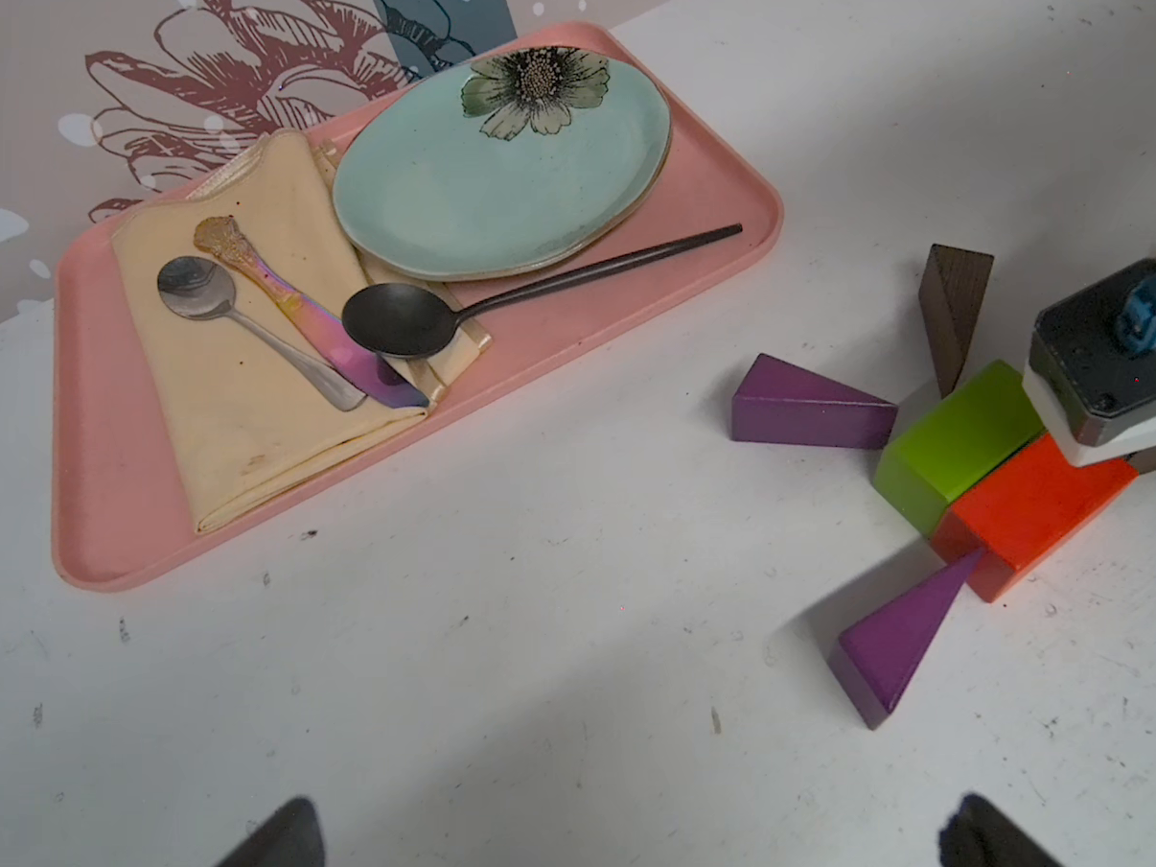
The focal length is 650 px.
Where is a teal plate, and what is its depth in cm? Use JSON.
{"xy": [514, 155], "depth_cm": 39.5}
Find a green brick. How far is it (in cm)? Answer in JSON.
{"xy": [981, 424], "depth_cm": 23.9}
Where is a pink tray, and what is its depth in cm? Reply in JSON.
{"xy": [125, 535], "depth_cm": 29.9}
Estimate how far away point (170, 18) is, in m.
0.374
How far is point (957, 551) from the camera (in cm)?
23.4
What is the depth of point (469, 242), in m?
0.358
